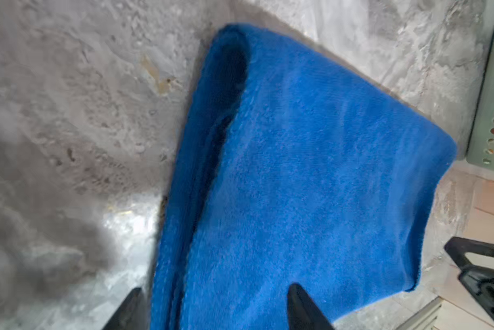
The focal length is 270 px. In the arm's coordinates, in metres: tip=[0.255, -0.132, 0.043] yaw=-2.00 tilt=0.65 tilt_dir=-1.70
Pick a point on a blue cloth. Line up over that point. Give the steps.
Blue cloth: pixel (311, 166)
Spot straight below the gripper: (180, 263)
Gap right in the image ~ 0.082 m
Gap up in the image ~ 0.023 m
Image right, in the arm's axes = (cos(yaw), sin(yaw)) = (cos(-2.00), sin(-2.00)) = (-0.416, -0.909)
Image up, in the arm's axes = (-sin(yaw), cos(yaw)) = (0.909, -0.416)
Move = gap right * image right + gap up * image up = 0.082 * (-0.416, -0.909) + 0.023 * (0.909, -0.416) = (-0.013, -0.084) m
New position = tip + move = (0.255, -0.132) + (-0.013, -0.084) = (0.242, -0.216) m
Distance to move = sqrt((-0.013)**2 + (-0.084)**2) = 0.085 m
Already lined up (within 0.02 m)? 0.085 >= 0.02, so no
